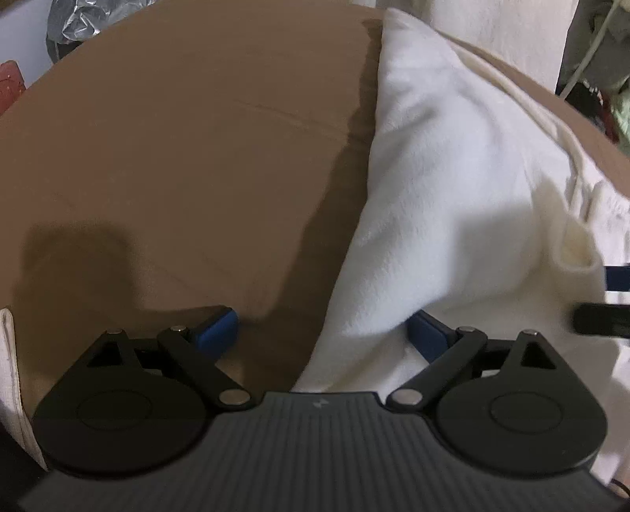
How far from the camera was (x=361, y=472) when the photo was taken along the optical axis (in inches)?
1.75

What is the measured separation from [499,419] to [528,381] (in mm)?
19

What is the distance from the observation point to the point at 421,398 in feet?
0.208

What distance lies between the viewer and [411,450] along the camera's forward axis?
48 millimetres

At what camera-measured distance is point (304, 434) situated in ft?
0.180

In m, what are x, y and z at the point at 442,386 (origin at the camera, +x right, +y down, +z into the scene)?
(0.033, 0.035, 0.068)

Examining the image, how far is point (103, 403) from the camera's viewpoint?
51 mm

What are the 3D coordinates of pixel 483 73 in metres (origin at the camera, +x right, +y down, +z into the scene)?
(0.226, -0.250, 0.302)

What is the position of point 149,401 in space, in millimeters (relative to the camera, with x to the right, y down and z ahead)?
(-42, 36, 56)

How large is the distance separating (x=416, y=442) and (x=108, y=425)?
0.069 m

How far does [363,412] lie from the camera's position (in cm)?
6.1

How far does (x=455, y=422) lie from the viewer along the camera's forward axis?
0.172 ft

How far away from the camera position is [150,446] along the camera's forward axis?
4.4 cm

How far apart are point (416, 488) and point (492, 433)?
2.1 cm

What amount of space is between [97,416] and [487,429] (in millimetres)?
90

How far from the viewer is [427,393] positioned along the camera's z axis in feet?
0.215

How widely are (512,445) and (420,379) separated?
0.108 feet

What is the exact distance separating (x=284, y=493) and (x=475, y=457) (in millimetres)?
38
